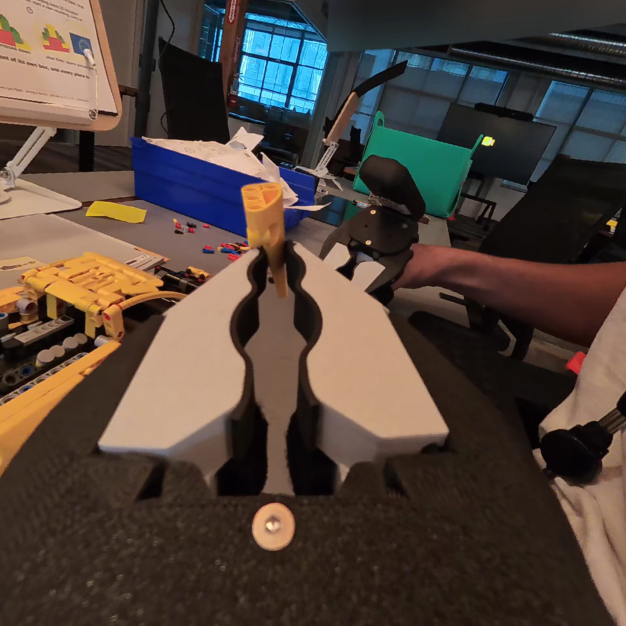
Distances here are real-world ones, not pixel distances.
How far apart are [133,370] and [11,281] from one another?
0.30 metres

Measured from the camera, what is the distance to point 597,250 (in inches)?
132.31

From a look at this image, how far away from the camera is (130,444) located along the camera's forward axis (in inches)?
2.52

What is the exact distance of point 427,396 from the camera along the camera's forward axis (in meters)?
0.08

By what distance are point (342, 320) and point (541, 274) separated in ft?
1.28

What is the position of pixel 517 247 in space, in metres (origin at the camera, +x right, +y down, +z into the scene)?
(0.674, -0.229, 1.232)

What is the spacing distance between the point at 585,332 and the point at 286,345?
311 mm

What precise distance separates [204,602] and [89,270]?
23.7cm

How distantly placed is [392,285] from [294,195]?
0.36m

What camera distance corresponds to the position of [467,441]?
0.07 metres

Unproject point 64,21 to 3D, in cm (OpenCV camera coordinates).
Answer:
(-31.5, -37.0, 38.8)

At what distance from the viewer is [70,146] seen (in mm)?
3549

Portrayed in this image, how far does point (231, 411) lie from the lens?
71 mm

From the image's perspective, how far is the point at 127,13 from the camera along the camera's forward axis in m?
3.77

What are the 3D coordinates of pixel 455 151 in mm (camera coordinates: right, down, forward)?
(513, -599, 1295)

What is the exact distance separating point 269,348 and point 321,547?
279 mm

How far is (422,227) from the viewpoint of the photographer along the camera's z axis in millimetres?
1125

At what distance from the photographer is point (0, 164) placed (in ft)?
7.62
